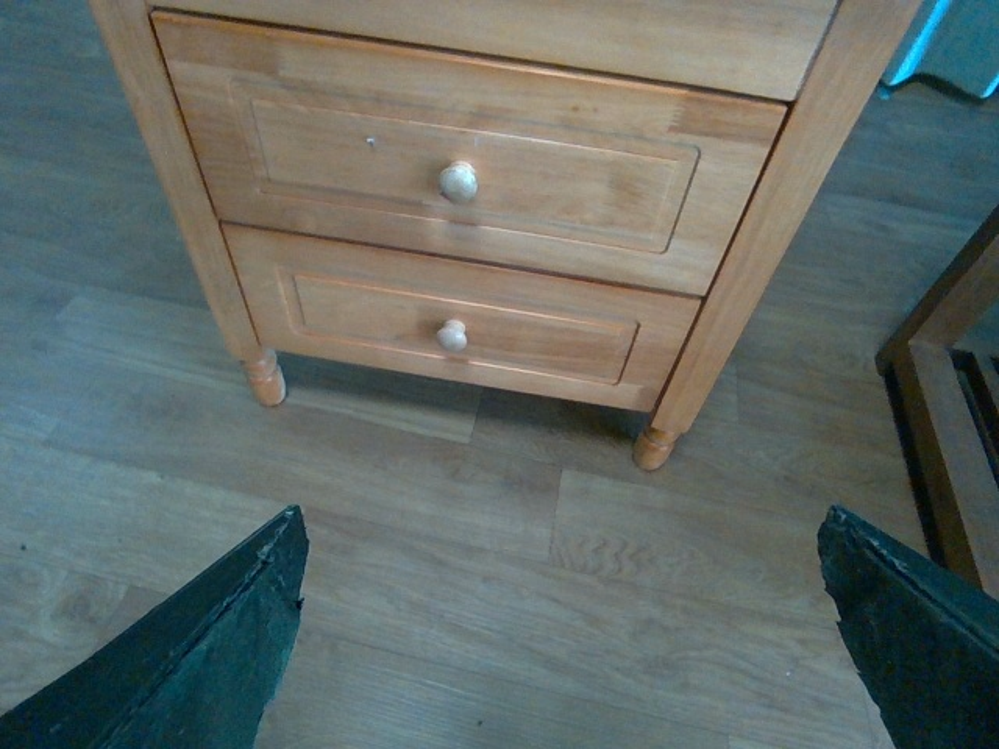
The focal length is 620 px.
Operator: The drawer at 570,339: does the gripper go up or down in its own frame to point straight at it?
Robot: down
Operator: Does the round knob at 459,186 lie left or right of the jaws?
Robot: left
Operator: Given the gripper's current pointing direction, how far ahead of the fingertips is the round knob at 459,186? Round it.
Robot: 0.32 metres
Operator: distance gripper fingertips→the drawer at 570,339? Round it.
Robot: 0.42 metres
